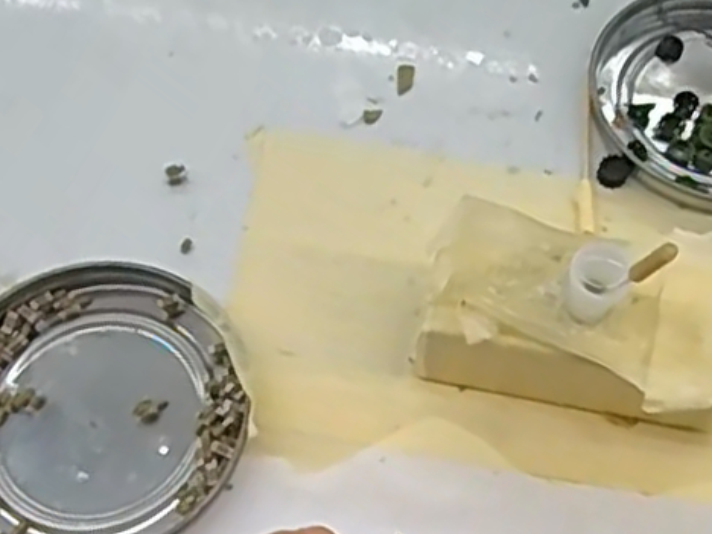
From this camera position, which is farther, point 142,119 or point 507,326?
point 142,119

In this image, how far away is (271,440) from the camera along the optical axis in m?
0.251

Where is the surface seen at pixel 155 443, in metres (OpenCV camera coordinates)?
(-0.051, 0.046, 0.255)

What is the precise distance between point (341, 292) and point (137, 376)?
0.059 meters

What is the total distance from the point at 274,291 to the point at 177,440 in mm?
48

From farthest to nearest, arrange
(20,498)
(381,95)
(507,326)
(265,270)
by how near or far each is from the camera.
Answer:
(381,95) > (265,270) > (20,498) > (507,326)

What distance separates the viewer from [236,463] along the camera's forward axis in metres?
0.247

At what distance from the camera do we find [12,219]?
29.0 centimetres

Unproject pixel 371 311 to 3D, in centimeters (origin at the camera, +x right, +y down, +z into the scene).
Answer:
(0.4, 1.2, 26.9)

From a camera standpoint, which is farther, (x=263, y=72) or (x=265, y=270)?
(x=263, y=72)

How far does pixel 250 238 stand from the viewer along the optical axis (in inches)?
11.15

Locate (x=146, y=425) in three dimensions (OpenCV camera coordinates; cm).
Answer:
(-5.4, 4.1, 25.7)

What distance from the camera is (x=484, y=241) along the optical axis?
23.5cm

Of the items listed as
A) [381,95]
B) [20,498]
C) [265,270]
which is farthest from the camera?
[381,95]

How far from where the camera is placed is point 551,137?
294 millimetres

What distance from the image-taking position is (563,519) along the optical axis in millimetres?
239

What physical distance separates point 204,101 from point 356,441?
0.119m

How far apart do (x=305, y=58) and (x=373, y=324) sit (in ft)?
0.310

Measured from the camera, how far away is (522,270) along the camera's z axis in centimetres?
23.6

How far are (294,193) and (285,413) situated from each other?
0.224 feet

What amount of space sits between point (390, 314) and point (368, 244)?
0.075ft

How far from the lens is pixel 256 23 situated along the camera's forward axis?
12.56 inches

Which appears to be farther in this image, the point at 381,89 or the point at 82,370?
the point at 381,89
